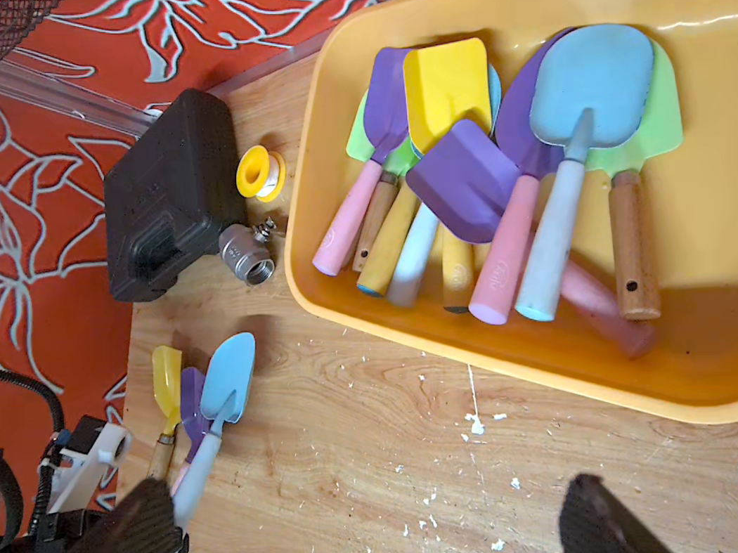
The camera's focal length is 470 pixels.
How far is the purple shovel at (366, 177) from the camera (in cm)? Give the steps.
Actual span ≈ 19.8 cm
Edge pixels: (336, 275), (406, 49)
Apparent span = √((406 − 336)² + (275 − 49)²) = 237 px
Depth = focal length × actual span ÷ apparent span = 470 × 19.8 ÷ 237 = 39.3 cm
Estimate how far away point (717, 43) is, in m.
0.30
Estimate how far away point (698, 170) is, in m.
0.30
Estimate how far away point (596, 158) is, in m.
0.33
